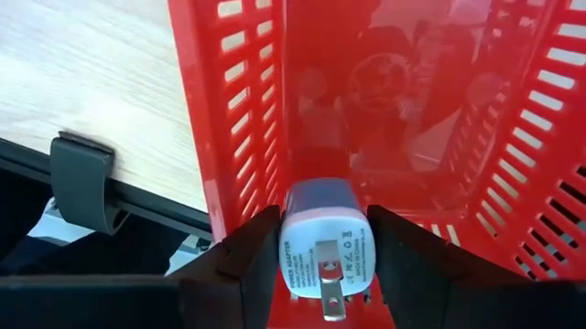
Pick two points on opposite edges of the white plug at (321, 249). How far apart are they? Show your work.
True size: about 2.7 cm
Edge pixels: (279, 249), (374, 249)
Size in pixels = 374 - 279 = 95 px
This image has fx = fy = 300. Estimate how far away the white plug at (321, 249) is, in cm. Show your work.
Distance from the camera = focal length * true size / size in pixels = 300 * 2.7 / 95 = 8.5 cm
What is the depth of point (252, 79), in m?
0.092
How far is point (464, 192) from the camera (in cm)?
15.0
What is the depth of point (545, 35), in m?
0.106
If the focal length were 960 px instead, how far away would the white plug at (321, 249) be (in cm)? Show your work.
Distance from the camera = focal length * true size / size in pixels = 960 * 2.7 / 95 = 27.3 cm
